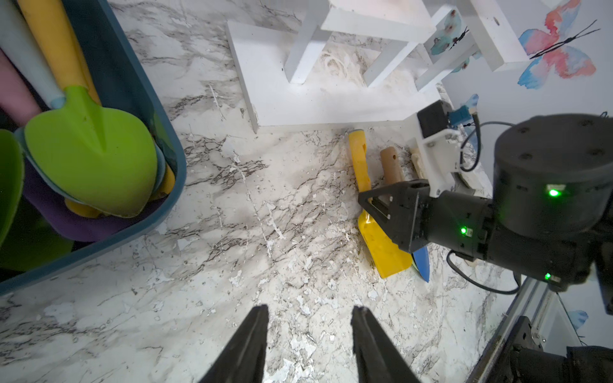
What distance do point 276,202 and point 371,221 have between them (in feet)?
0.42

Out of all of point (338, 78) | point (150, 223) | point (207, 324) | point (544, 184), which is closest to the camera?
point (544, 184)

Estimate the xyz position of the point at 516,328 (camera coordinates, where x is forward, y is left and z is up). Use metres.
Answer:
(0.408, -0.395, -0.238)

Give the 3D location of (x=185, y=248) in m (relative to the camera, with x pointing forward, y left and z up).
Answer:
(0.206, 0.119, -0.048)

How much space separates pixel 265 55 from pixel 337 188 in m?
0.20

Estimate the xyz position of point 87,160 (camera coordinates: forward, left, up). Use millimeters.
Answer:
(166, 171, 25)

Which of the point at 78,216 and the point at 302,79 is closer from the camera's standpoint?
the point at 78,216

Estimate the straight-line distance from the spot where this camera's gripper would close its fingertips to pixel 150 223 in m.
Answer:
0.12

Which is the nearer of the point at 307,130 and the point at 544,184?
the point at 544,184

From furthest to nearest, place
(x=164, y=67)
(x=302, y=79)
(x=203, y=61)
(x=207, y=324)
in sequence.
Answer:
(x=302, y=79)
(x=203, y=61)
(x=164, y=67)
(x=207, y=324)

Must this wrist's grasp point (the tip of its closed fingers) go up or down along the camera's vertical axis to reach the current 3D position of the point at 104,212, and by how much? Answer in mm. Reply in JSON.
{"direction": "up", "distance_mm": 39}

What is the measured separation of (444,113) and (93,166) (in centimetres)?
30.4

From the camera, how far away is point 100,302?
17.0cm

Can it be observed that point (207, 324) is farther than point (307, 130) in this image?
No

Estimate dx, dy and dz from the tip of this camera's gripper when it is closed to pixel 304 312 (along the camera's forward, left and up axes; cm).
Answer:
(14.6, 0.5, -7.3)

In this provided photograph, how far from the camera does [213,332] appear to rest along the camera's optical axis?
198mm

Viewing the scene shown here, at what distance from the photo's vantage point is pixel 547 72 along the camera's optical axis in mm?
485

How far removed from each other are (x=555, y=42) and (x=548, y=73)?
0.06 m

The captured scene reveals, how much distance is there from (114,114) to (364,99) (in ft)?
1.13

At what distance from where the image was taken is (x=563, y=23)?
17.73 inches

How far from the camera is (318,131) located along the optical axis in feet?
1.08

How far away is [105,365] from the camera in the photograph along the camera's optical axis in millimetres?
161

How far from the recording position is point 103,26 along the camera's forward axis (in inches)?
7.24

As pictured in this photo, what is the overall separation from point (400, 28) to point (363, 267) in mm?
257

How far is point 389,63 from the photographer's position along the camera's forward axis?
1.159 feet

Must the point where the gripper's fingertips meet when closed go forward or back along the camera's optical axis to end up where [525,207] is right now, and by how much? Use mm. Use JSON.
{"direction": "forward", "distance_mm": 40}

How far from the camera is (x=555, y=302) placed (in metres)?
0.53
